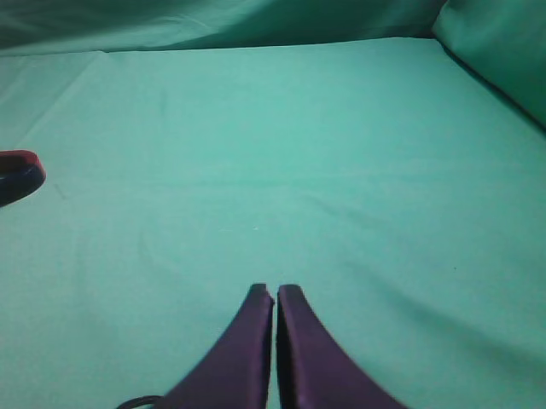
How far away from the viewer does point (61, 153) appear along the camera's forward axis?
44.7 centimetres

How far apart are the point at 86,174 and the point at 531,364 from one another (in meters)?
0.39

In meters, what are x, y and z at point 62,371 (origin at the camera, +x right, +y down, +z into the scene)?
(-0.127, 0.109, 0.252)

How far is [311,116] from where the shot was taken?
1.562 feet

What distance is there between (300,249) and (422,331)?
10.1 cm

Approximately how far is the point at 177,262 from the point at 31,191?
0.577ft

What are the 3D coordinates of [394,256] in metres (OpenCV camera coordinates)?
(0.088, 0.049, 0.307)

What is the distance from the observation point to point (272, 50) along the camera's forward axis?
2.092 feet

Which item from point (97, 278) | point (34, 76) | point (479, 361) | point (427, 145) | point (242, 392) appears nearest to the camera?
point (242, 392)

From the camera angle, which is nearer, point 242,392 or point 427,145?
point 242,392

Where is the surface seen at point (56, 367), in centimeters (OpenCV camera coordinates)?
(-13.1, 10.8, 25.4)

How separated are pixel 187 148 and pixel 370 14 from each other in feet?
1.23

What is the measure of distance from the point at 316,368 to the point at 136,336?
223mm

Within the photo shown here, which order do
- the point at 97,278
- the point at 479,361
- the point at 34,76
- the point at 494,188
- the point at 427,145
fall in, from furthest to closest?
the point at 34,76
the point at 427,145
the point at 494,188
the point at 97,278
the point at 479,361

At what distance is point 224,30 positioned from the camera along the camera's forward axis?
66.8 cm

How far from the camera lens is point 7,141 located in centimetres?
47.5

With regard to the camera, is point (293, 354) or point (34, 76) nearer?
point (293, 354)

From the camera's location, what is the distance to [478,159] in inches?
15.40

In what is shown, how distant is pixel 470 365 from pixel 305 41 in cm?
54.7

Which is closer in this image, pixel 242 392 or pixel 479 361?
pixel 242 392

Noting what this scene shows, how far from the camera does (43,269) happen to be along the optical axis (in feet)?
1.04

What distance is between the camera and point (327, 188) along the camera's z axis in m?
0.37

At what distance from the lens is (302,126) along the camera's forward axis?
459 millimetres
